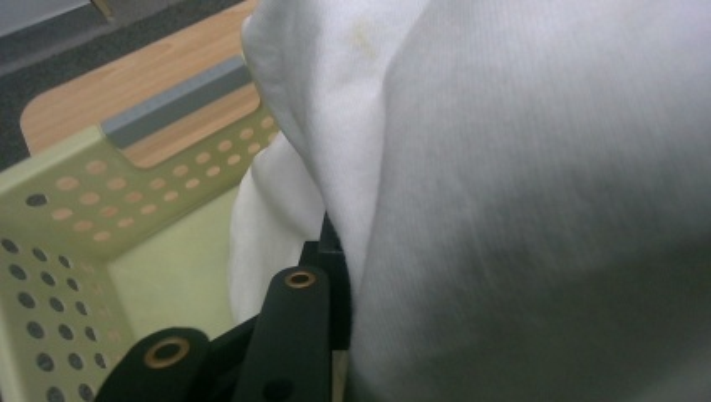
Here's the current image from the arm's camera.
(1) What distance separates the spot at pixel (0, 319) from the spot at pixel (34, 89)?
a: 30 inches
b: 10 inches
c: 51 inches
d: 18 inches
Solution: c
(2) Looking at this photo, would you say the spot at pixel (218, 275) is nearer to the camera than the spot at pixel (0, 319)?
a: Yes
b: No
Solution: b
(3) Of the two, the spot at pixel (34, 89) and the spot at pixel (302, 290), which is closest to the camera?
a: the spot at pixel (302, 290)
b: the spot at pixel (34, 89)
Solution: a
